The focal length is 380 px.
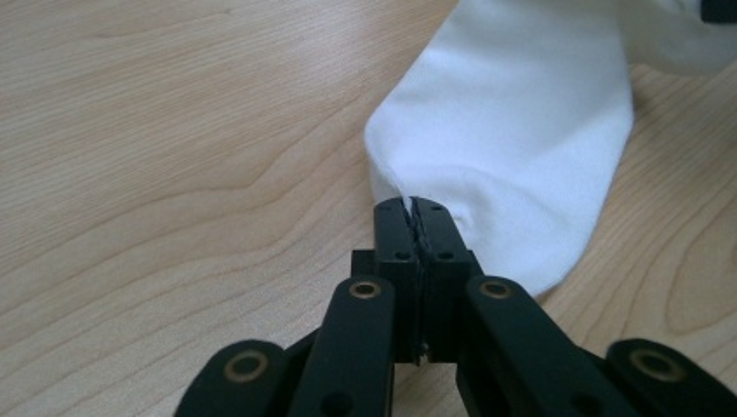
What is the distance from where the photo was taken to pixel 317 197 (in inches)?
5.12

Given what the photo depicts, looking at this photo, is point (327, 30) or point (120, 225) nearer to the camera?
point (120, 225)

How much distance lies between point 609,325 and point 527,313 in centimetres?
7.0

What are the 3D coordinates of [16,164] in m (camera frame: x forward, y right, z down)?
(0.131, -0.123, -0.016)

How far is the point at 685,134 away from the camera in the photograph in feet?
0.50

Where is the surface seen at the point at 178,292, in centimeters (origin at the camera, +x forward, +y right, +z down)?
(11.2, -5.7, 2.5)

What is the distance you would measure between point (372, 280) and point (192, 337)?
0.06 metres

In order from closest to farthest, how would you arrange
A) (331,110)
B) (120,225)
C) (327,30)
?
1. (120,225)
2. (331,110)
3. (327,30)

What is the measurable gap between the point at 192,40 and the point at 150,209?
0.286ft

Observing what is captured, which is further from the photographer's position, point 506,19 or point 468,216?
point 506,19

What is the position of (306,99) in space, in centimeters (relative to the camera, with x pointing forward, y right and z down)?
(15.3, -2.5, -4.4)

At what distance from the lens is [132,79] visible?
15.5cm

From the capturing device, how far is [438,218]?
0.293 ft

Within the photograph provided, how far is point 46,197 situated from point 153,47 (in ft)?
0.26

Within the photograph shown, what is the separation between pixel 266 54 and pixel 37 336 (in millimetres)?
129

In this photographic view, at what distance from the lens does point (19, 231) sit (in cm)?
11.9

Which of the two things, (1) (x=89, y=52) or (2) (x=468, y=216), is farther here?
(1) (x=89, y=52)

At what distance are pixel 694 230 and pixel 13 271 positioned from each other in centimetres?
22.1

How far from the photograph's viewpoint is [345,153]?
14.0 centimetres

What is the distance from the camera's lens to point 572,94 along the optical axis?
14.6cm

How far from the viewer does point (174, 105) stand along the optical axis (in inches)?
5.83

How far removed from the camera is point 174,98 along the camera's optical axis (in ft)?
0.49

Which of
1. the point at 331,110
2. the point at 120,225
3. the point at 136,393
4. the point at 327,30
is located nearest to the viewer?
the point at 136,393
